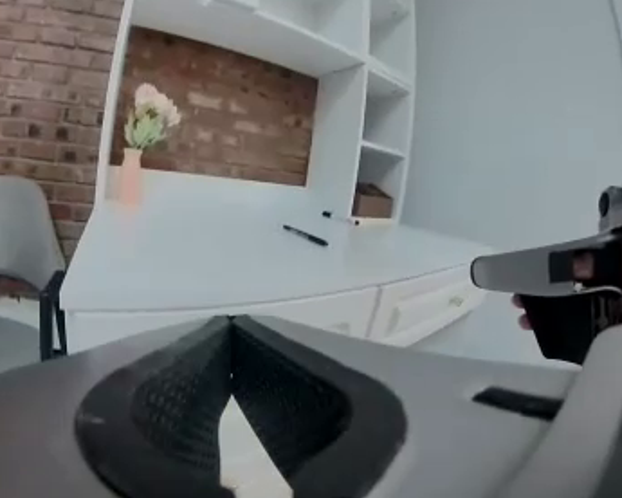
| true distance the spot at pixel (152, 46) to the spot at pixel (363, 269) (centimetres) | 84 |
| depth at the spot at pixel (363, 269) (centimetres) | 45 |
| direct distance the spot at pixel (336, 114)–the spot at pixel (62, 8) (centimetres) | 96 |
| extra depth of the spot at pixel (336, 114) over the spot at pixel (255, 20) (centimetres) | 35 |
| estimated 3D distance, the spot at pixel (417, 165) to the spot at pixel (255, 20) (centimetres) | 84 |
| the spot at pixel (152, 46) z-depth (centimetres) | 57 |
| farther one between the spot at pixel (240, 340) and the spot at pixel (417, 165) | spot at pixel (417, 165) |
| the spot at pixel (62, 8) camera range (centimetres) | 35 |
